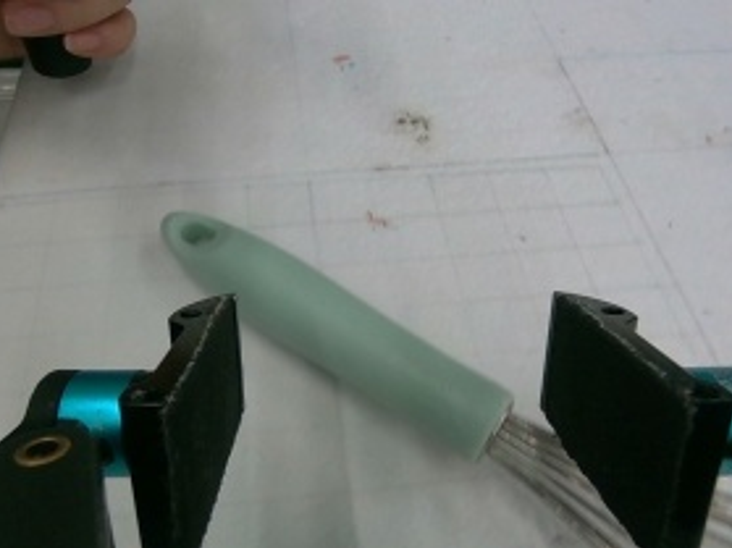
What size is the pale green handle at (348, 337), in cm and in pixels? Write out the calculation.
True span ~ 12.2 cm
Endpoints: (164, 225), (493, 426)
Span in pixels = sqrt((493 - 164)**2 + (426 - 225)**2) = 386 px
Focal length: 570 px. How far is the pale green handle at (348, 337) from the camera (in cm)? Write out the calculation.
Distance = focal length * true span / span in pixels = 570 * 12.2 / 386 = 18.0 cm
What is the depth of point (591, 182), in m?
0.22
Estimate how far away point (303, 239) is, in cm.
20.6
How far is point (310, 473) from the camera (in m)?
0.16
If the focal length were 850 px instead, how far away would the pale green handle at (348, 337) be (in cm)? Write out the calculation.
Distance = focal length * true span / span in pixels = 850 * 12.2 / 386 = 26.9 cm
